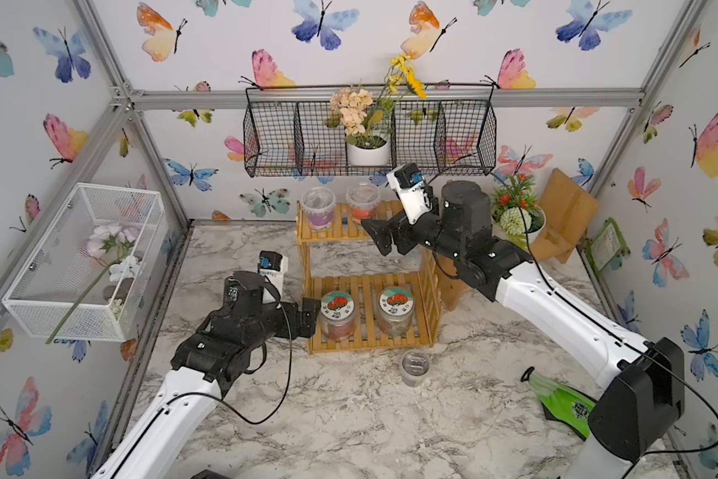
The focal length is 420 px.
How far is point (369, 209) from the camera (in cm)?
80.4
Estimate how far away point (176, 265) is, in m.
1.194
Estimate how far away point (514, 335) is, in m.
1.000
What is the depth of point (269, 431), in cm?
86.0
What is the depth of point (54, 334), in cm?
54.5
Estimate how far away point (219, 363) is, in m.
0.539
